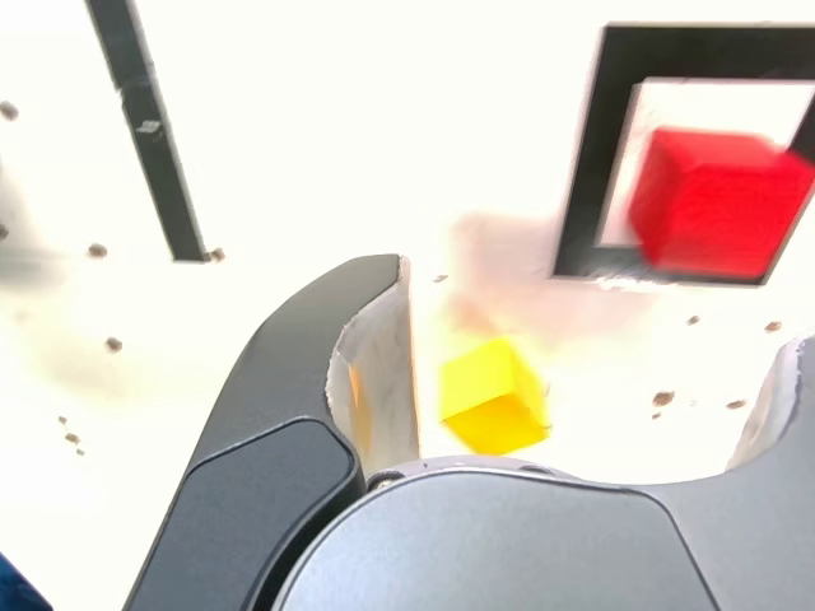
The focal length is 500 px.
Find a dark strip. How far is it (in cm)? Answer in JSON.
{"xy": [117, 28], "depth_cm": 18.9}
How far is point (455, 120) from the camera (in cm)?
19.8
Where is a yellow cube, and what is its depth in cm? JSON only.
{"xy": [493, 401], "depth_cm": 24.0}
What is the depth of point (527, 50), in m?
0.180
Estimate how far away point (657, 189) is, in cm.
18.5
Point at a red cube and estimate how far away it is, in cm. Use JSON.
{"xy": [717, 203], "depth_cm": 16.6}
